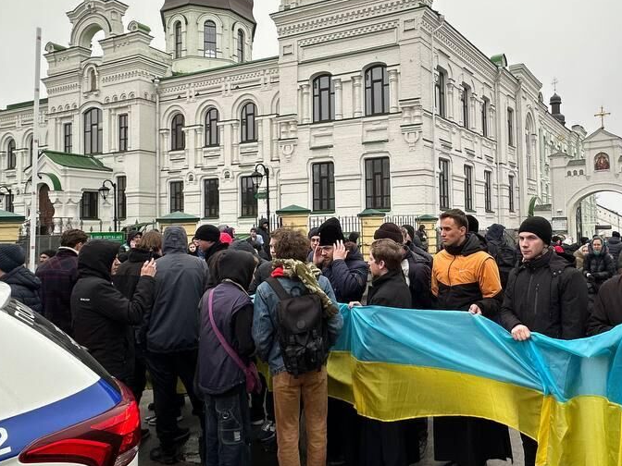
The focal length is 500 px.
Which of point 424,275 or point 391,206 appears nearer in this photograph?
point 424,275

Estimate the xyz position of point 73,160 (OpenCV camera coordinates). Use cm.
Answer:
(-1322, -431, 3151)

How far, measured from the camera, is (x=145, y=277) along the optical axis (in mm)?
5211

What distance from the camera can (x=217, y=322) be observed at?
4.29 m

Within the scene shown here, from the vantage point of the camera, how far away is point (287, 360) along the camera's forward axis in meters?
3.90

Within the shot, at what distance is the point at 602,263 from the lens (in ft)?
28.8

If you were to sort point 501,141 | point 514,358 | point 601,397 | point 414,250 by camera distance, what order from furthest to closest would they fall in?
point 501,141 → point 414,250 → point 514,358 → point 601,397

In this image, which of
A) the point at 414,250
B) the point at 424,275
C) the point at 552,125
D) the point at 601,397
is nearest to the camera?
the point at 601,397

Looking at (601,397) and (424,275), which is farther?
(424,275)

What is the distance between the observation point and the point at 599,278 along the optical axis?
8732 millimetres

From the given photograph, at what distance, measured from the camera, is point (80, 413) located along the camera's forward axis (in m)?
2.33

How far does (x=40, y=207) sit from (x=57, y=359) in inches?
1320

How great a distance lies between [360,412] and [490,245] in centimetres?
387

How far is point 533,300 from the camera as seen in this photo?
388cm

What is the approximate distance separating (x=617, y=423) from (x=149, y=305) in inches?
163

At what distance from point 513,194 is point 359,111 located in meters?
12.0

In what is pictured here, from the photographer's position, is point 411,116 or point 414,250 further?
point 411,116

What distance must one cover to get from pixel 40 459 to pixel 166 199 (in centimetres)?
3074

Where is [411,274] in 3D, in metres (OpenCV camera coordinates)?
(1.29, 0.51, 6.11)

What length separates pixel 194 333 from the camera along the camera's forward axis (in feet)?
16.3

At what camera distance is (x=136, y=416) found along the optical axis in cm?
263

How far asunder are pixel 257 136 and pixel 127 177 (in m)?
8.64

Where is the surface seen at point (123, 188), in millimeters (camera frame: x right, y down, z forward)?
(-10707, -2785, 32031)
